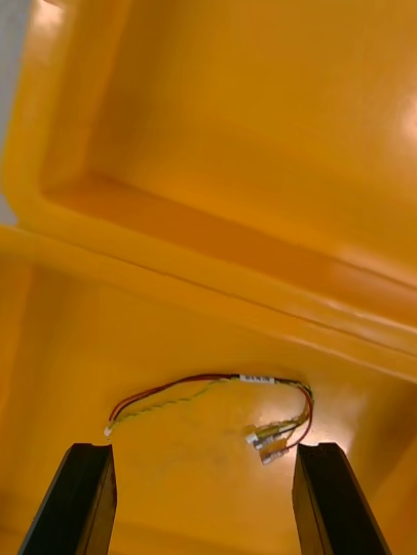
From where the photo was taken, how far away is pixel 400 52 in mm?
212

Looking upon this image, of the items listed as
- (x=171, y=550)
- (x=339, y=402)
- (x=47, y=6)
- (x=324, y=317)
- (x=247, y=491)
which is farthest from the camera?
(x=171, y=550)

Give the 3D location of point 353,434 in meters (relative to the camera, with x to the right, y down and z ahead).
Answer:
(0.110, 0.119, 0.311)

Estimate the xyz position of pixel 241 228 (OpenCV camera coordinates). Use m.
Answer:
(0.020, -0.030, 0.245)

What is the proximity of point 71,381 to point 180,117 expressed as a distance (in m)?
0.193

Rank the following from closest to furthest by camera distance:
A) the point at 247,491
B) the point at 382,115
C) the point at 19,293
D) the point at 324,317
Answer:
the point at 324,317 → the point at 382,115 → the point at 19,293 → the point at 247,491

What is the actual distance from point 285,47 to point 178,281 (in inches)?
5.44

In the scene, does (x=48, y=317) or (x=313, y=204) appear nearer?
(x=313, y=204)

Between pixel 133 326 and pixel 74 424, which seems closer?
pixel 133 326

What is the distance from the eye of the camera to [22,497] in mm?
328

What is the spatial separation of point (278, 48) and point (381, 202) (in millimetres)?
108

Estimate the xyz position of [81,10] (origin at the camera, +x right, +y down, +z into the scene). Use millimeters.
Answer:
(-50, -106, 154)

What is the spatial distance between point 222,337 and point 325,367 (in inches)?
3.03

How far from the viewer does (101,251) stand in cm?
18.6

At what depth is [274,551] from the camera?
1.170ft

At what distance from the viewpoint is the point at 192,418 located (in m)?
0.301

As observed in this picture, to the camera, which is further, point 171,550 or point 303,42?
point 171,550

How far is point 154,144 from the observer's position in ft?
0.752

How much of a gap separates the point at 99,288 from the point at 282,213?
12.6cm

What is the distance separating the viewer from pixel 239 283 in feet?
0.636

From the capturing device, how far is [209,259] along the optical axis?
0.620ft

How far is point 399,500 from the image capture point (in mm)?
317

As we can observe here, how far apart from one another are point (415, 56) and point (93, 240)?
19.6 centimetres
